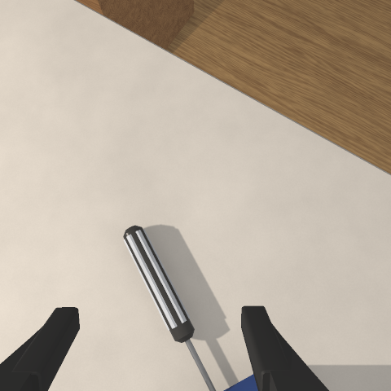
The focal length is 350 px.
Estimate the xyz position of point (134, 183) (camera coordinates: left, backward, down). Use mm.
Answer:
(43, -245, -9)

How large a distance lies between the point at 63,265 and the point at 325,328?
17.3cm

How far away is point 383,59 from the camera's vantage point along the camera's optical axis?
1275mm

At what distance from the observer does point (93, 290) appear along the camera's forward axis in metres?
0.228

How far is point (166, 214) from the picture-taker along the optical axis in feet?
0.783

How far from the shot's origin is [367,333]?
216 mm

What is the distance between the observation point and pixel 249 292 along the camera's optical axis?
0.736 feet

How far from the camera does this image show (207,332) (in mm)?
220

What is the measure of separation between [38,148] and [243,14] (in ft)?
4.295

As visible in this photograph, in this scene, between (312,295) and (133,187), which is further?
(133,187)

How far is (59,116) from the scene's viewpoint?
259mm

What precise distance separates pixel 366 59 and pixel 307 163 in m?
1.255

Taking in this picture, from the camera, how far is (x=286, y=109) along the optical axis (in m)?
1.244

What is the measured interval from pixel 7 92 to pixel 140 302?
18.9 centimetres

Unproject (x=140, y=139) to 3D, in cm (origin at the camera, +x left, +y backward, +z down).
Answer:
(4.0, -25.3, -4.1)
